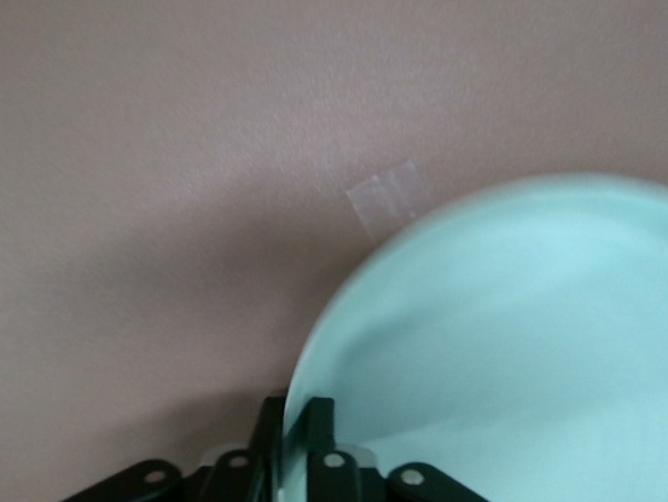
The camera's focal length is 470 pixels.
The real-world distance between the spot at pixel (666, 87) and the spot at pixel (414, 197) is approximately 3.3 in.
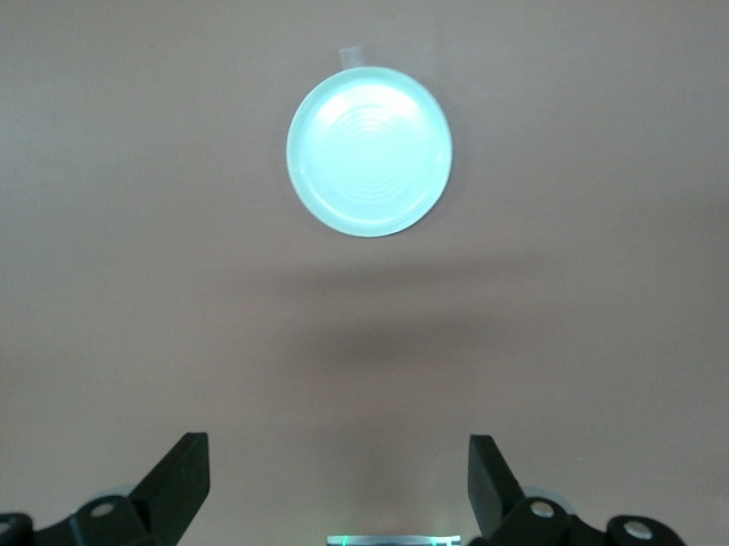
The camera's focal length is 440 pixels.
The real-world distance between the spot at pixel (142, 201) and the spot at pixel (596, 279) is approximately 21.9 in.
